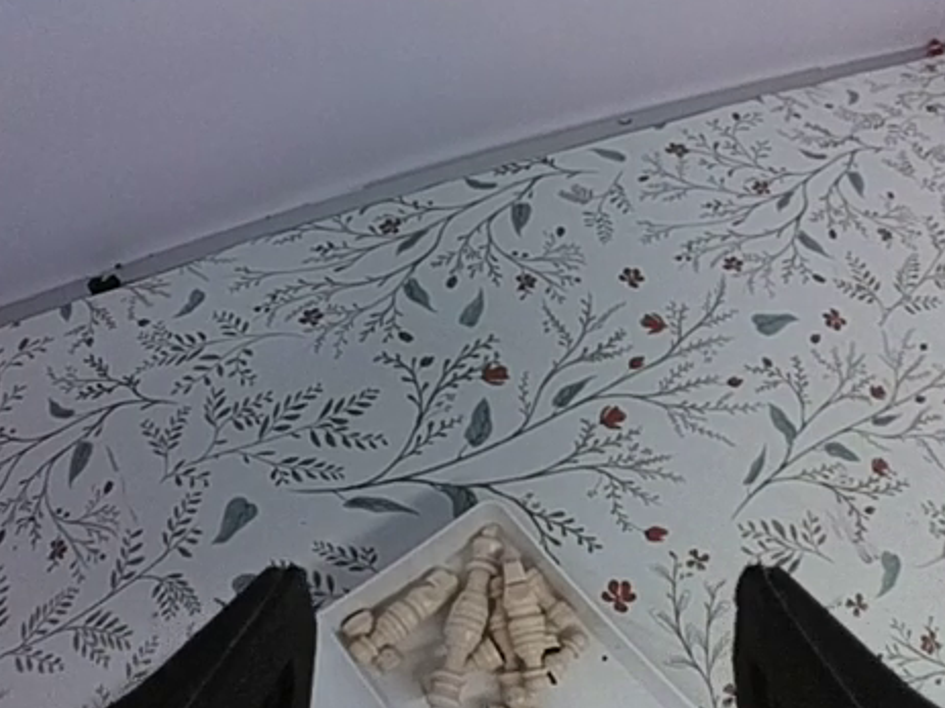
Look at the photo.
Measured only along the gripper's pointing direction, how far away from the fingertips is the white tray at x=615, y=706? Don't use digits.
ten centimetres
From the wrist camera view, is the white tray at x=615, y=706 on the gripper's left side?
nope
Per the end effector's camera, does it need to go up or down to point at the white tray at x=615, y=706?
down
